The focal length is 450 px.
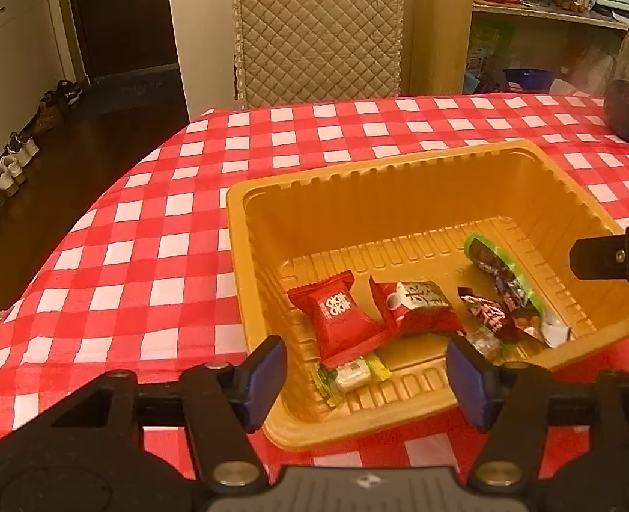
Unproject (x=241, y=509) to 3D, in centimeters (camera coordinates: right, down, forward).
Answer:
(-1.1, 3.5, 5.5)

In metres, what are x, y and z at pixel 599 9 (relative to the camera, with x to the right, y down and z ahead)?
(0.765, -0.676, 0.907)

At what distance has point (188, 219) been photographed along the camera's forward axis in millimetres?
414

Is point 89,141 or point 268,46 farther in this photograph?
point 89,141

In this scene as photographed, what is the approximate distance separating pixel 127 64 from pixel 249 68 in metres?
2.22

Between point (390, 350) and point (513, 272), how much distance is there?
104mm

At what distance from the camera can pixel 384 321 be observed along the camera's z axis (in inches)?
12.48

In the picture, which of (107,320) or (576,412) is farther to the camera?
(107,320)

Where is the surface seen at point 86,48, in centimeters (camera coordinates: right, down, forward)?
(-165.6, -141.5, 262.3)

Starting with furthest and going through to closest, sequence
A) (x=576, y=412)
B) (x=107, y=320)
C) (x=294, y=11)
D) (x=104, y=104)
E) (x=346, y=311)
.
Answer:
(x=104, y=104) > (x=294, y=11) > (x=107, y=320) > (x=346, y=311) > (x=576, y=412)

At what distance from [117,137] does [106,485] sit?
243.5cm

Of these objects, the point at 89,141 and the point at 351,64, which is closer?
the point at 351,64

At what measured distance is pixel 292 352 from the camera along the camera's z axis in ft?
0.94

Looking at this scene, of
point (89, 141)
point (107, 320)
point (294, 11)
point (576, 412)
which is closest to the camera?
point (576, 412)

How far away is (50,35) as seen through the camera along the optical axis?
90.33 inches

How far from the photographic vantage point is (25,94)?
2.11 m

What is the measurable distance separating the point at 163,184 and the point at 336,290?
0.25 m

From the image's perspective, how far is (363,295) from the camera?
0.34 m

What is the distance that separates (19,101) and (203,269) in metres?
2.50

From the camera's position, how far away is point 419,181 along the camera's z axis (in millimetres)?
359

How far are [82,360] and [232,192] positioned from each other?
6.80 inches

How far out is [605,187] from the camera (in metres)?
0.42

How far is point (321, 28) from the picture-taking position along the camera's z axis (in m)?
1.02
